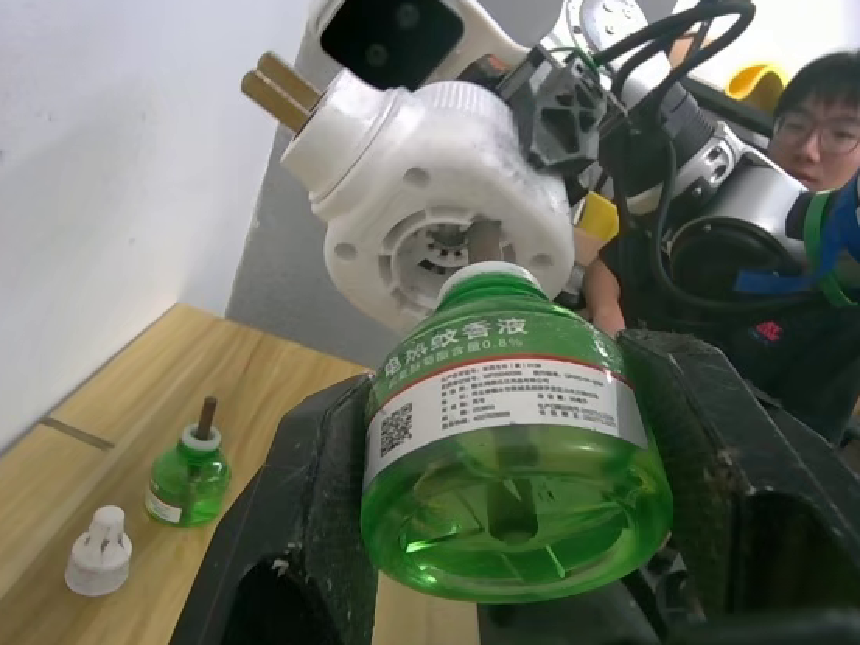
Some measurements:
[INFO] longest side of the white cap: 4 centimeters
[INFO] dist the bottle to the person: 105 centimeters
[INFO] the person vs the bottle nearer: the bottle
